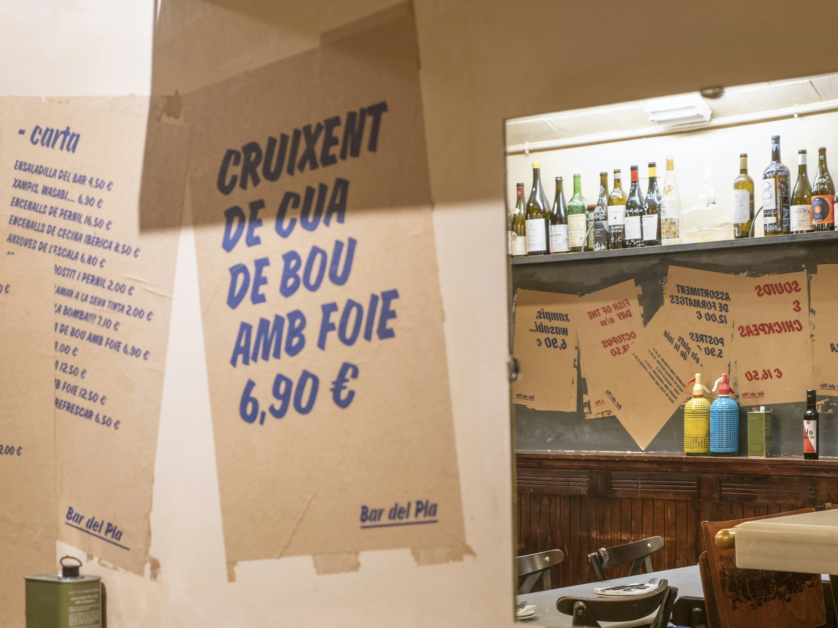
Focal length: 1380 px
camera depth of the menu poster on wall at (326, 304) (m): 1.46
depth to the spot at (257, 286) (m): 1.49
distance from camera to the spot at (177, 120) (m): 1.55
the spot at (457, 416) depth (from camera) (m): 1.39
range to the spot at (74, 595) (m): 1.58
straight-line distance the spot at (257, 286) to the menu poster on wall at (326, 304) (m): 0.09
